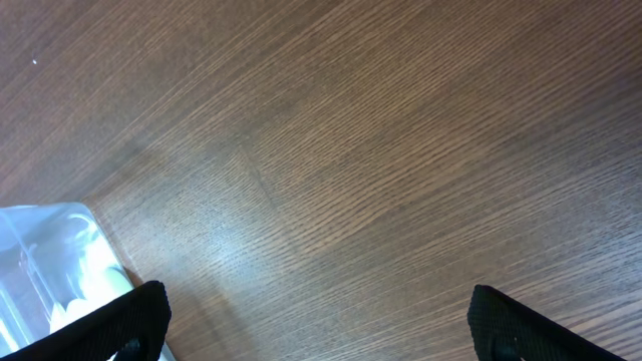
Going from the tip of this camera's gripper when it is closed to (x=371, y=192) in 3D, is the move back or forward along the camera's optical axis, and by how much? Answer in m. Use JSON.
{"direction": "forward", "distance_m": 0.134}

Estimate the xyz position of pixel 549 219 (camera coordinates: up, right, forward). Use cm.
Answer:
(-2.5, 14.5, 20.3)

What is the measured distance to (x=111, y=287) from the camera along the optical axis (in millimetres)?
292

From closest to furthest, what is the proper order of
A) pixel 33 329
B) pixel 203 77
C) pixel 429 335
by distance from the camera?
pixel 429 335, pixel 203 77, pixel 33 329

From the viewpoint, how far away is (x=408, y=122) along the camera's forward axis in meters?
0.22

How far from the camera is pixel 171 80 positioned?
262 millimetres

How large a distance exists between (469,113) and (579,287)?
12.8cm

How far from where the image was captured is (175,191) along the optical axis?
270mm

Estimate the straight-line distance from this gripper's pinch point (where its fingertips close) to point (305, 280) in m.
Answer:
0.16

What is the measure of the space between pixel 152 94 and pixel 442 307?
0.907ft

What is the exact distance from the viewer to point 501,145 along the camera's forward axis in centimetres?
20.6

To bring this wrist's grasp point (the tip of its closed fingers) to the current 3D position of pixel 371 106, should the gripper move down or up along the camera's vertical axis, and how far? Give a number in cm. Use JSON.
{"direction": "up", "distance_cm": 8.5}

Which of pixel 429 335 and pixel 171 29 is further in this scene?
pixel 171 29

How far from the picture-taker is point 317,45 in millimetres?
230

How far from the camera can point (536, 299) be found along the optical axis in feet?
0.68

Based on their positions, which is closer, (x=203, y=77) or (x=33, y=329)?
(x=203, y=77)

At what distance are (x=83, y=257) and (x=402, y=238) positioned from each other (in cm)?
28.7

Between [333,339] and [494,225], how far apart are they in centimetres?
14.2

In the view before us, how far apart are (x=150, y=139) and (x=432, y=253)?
0.24 metres

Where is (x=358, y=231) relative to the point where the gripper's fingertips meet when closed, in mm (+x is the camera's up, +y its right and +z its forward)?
(-2, 29, 139)

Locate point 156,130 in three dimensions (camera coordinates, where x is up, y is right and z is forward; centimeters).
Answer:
(4.0, -13.4, 26.9)

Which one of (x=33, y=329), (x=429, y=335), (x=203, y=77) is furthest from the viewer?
(x=33, y=329)

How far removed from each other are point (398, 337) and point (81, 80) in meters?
0.34

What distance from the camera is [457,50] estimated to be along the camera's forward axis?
208mm

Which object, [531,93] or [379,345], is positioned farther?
[379,345]

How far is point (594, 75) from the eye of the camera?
190 mm

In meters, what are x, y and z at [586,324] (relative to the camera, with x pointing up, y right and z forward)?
(-0.091, 0.169, 0.203)
